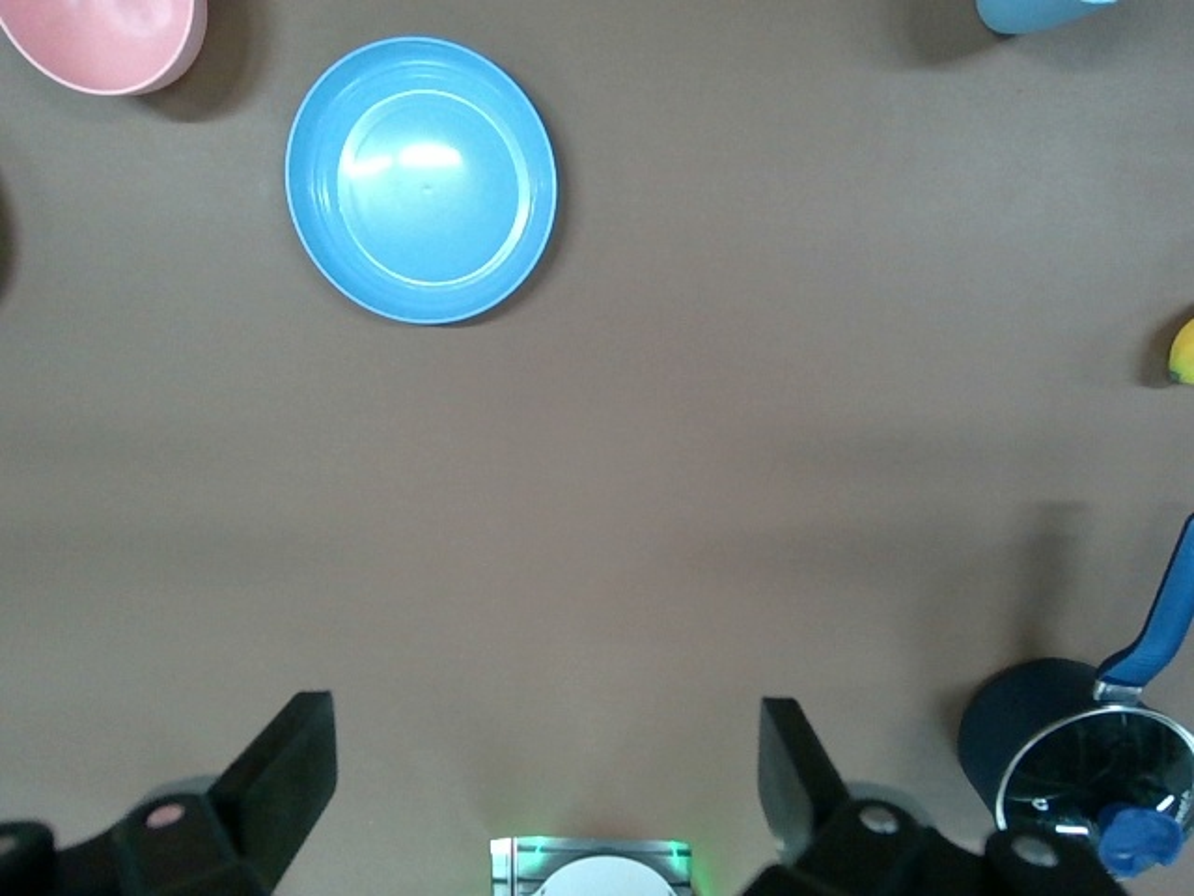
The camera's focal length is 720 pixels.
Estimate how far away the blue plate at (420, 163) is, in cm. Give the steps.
Real size ≈ 20.2 cm
Edge pixels: (319, 79), (521, 281)
Size in pixels = √((521 - 319)² + (281 - 79)²) = 286 px
Depth = focal length · real size / size in pixels = 720 · 20.2 / 286 = 50.9 cm
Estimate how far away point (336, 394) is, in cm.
59.1
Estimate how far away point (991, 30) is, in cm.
52.0
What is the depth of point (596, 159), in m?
0.54
